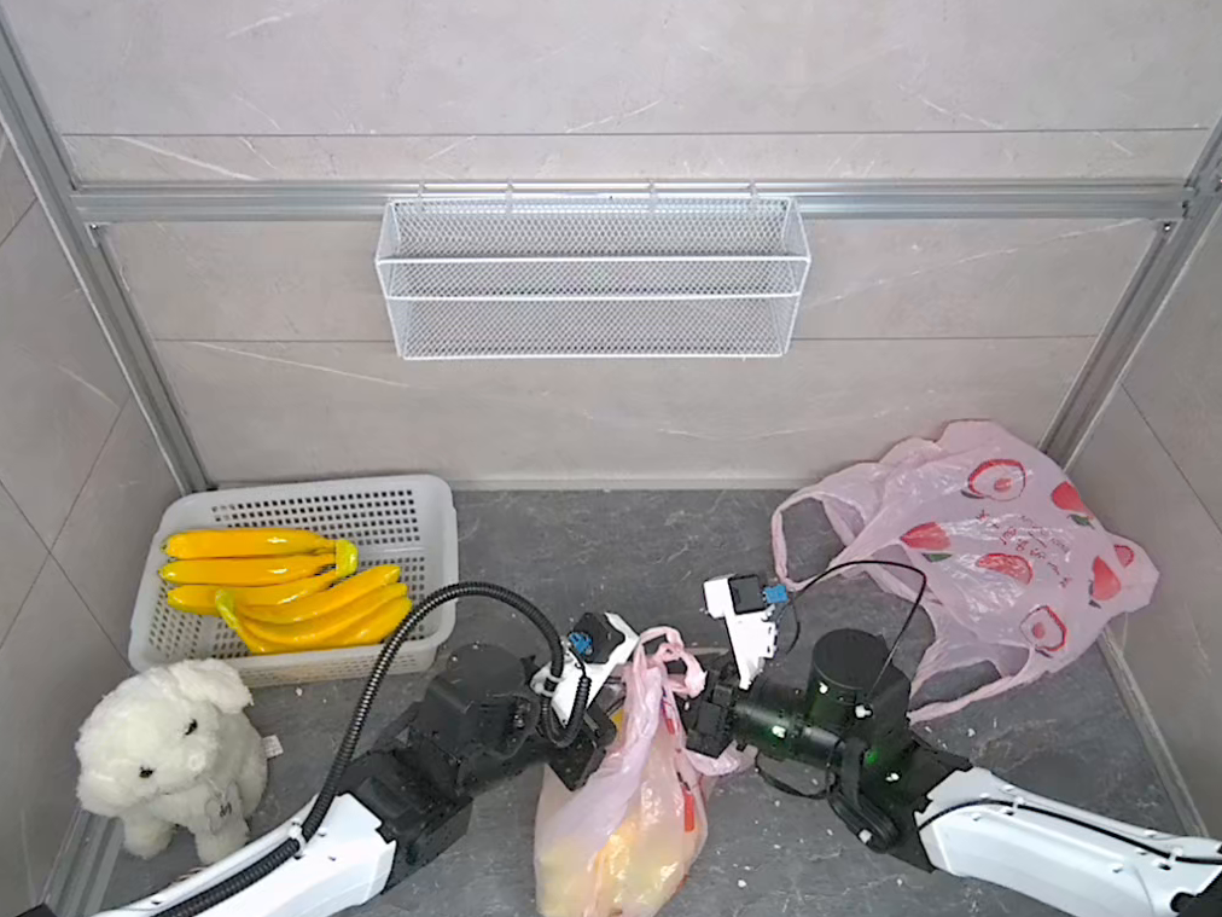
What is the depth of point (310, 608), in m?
1.05
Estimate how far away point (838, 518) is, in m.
1.14
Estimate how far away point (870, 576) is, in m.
1.11
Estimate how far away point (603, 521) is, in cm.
120.8
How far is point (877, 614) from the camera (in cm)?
111.3
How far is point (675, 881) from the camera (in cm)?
78.8
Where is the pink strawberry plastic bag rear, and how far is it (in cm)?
(1004, 561), 104.1 cm
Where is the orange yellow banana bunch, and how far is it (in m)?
(279, 592), 1.069 m
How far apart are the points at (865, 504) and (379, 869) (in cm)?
81.3
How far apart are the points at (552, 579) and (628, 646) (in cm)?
46.2
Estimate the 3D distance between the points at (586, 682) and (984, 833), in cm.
27.9
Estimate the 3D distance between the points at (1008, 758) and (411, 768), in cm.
69.1
